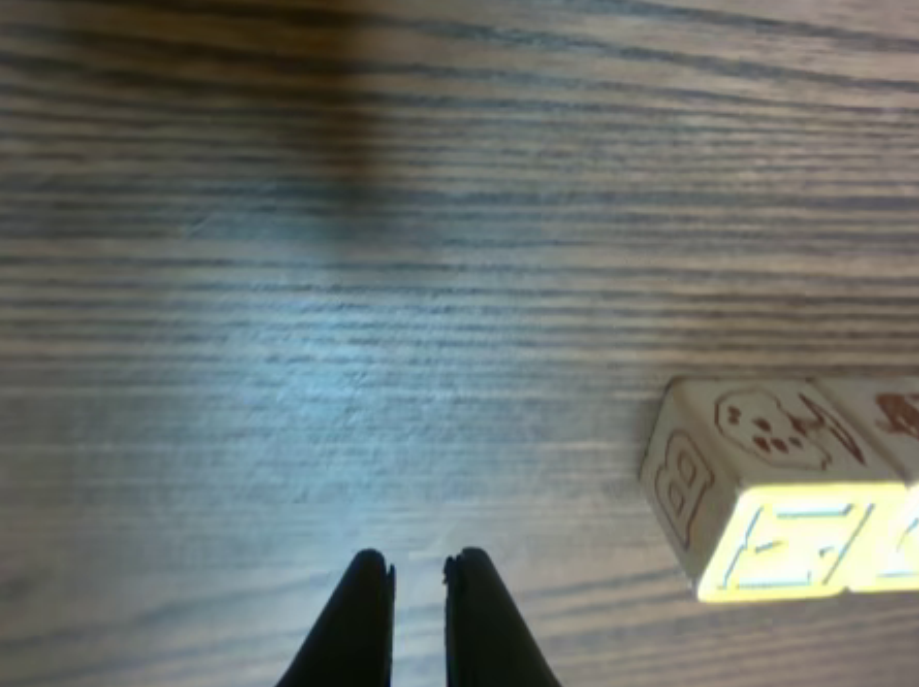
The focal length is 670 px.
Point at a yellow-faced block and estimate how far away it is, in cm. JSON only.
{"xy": [773, 492], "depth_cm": 11.0}
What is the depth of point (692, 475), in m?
0.125
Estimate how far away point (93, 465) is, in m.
0.132
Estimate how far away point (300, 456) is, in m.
0.136
